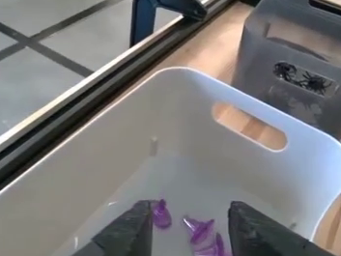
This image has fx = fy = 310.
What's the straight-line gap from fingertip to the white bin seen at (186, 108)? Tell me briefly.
I estimate 0.142 m.

